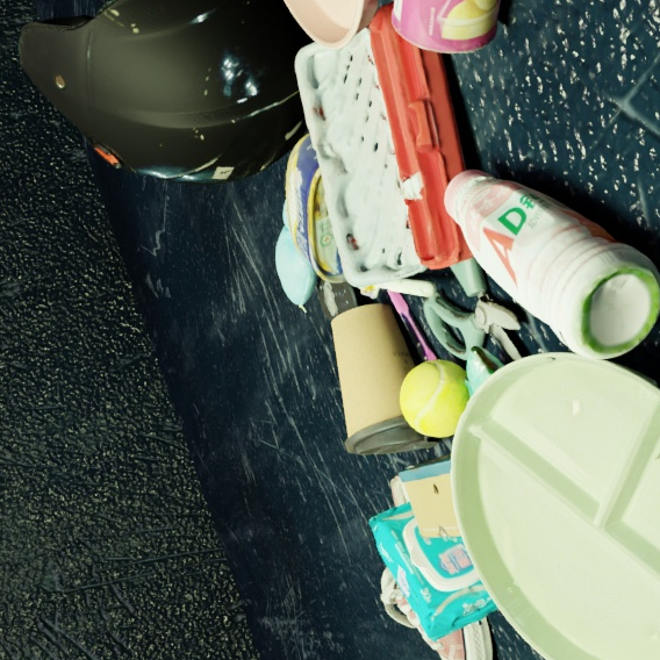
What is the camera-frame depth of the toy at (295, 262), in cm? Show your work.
Edge pixels: (285, 210), (303, 308)
Actual size parallel to the image plane ≈ 10.8 cm
Size in pixels = sqrt((303 - 285)^2 + (308 - 210)^2) = 100 px
Focal length ≈ 1070 px
Depth = focal length * actual size / size in pixels = 1070 * 10.8 / 100 = 115.6 cm
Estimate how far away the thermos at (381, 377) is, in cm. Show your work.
Edge pixels: (365, 305), (390, 453)
Actual size parallel to the image plane ≈ 14.2 cm
Size in pixels = sqrt((390 - 365)^2 + (453 - 305)^2) = 150 px
Depth = focal length * actual size / size in pixels = 1070 * 14.2 / 150 = 101.3 cm
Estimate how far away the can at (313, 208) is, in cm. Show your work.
Edge pixels: (302, 137), (333, 281)
Actual size parallel to the image plane ≈ 13.7 cm
Size in pixels = sqrt((333 - 302)^2 + (281 - 137)^2) = 147 px
Depth = focal length * actual size / size in pixels = 1070 * 13.7 / 147 = 99.7 cm
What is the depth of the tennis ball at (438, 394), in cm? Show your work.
Edge pixels: (435, 359), (435, 438)
Actual size parallel to the image plane ≈ 6.7 cm
Size in pixels = 438 - 359 = 79 px
Depth = focal length * actual size / size in pixels = 1070 * 6.7 / 79 = 90.7 cm
